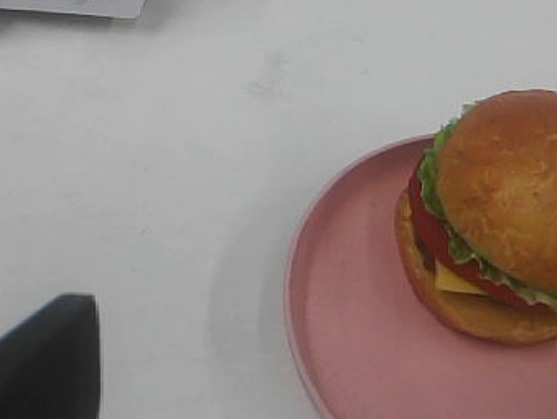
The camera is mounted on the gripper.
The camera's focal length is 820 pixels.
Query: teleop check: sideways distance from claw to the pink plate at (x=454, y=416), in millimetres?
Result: Right 49 mm.
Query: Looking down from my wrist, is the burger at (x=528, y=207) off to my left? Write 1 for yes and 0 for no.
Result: 0
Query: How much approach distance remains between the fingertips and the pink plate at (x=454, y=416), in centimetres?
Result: 18.3 cm.
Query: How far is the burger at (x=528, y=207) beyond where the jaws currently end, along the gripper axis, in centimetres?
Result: 19.4 cm.
